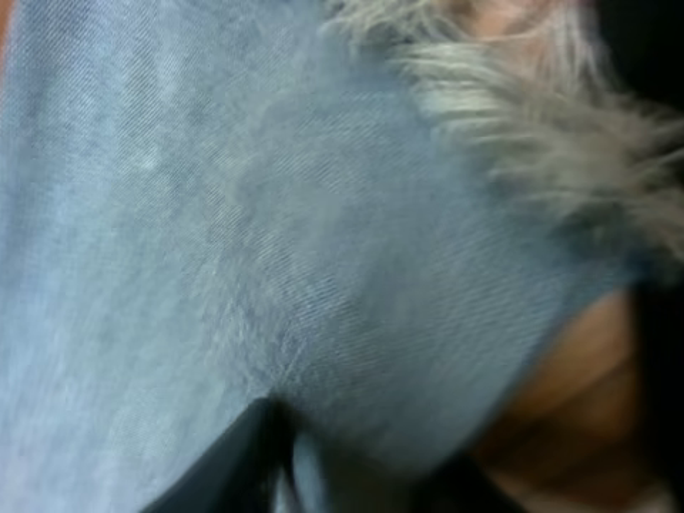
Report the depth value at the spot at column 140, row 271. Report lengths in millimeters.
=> 132
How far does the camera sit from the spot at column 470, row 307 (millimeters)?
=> 87
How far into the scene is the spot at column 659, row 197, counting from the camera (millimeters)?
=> 70
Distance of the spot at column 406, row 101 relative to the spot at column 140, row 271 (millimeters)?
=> 90
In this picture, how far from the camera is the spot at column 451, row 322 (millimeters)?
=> 89
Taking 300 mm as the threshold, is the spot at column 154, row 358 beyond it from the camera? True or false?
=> false
